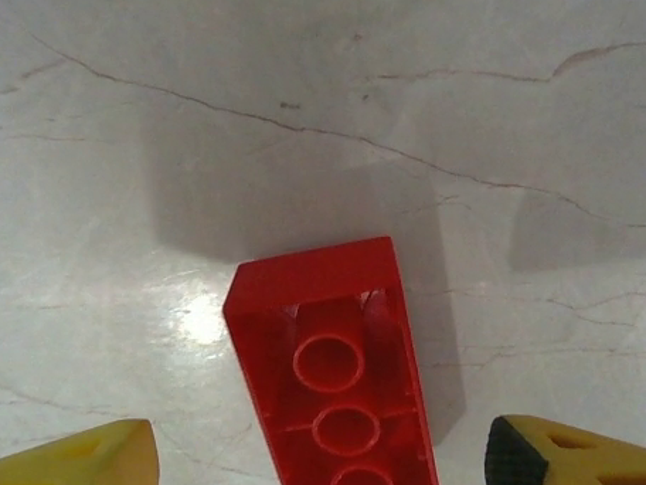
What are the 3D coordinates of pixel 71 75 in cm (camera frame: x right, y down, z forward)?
(-4.8, -3.1, 10.4)

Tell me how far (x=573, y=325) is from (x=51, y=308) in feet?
0.382

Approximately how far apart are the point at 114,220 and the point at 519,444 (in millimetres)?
87

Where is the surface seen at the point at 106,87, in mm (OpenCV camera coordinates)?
(-41, -29, 104)

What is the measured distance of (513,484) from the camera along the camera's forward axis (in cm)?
8.4

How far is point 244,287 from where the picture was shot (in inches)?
4.11

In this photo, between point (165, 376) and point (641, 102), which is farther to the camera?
point (165, 376)

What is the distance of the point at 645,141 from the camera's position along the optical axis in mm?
107

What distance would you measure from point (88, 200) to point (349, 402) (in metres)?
0.066

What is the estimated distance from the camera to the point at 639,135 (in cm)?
10.6

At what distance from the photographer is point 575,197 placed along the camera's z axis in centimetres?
11.2

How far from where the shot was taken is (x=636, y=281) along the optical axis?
0.119 meters

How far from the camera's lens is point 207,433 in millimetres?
138

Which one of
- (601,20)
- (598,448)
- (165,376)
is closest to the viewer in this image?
(598,448)

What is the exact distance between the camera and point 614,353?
12.6 centimetres

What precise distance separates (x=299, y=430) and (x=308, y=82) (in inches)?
2.64

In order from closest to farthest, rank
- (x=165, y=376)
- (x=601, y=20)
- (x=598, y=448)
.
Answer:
(x=598, y=448) → (x=601, y=20) → (x=165, y=376)

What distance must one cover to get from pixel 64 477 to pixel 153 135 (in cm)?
6.3

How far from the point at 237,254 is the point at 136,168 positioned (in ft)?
0.088

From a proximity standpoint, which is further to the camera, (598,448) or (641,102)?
(641,102)

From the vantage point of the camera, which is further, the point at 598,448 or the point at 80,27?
the point at 80,27

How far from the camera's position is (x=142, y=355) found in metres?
0.129

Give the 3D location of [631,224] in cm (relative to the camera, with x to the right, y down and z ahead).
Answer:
(6.3, -0.4, 11.4)
